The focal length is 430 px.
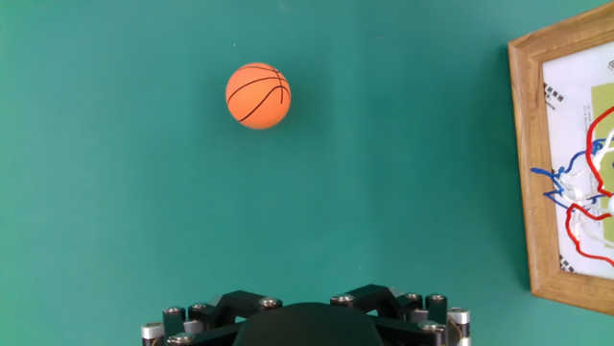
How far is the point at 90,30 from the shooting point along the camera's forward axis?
444 mm

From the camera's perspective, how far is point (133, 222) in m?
0.449

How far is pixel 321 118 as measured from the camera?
450mm

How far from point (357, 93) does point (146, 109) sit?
218 millimetres

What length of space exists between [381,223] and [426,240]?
0.166ft

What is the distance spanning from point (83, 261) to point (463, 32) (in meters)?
0.458

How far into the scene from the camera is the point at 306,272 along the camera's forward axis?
1.489 ft

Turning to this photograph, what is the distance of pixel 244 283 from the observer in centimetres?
45.3

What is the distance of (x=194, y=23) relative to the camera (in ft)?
1.463

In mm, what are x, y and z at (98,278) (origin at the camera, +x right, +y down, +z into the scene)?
(-219, 102, 449)

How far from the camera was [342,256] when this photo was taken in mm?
454

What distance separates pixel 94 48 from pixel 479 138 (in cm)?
40.7

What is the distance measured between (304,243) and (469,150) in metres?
0.198

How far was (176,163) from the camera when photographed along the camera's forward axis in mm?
448

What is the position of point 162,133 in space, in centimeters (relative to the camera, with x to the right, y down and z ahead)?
(-15.3, -4.7, 44.7)

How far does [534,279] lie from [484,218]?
76 millimetres

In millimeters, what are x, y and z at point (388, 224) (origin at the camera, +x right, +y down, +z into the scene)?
(81, 47, 454)

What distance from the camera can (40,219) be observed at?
17.56 inches
